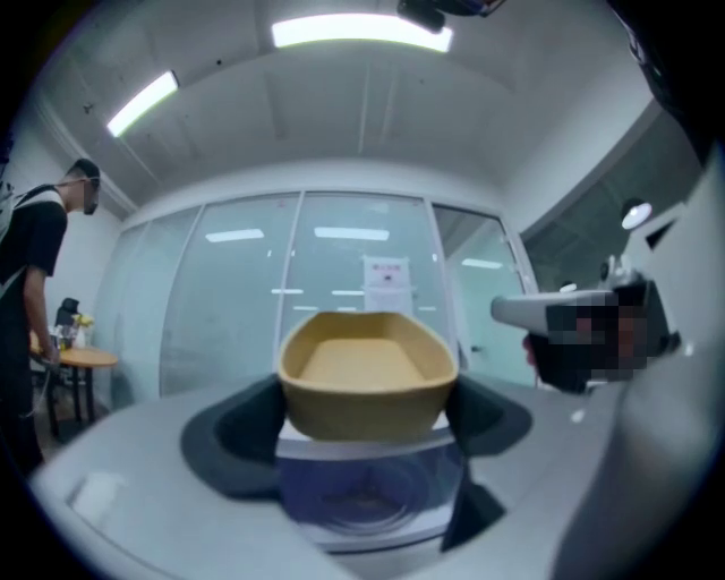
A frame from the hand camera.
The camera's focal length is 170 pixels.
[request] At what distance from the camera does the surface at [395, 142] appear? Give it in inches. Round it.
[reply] roughly 68 inches
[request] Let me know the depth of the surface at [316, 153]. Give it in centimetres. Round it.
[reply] roughly 155 centimetres
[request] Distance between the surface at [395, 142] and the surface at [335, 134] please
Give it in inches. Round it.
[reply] roughly 30 inches
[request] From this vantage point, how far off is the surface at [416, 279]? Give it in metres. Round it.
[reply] roughly 1.14 metres
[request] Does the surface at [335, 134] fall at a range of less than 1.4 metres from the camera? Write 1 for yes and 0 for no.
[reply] 0
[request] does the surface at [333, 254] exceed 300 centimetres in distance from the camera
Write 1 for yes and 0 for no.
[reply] 0
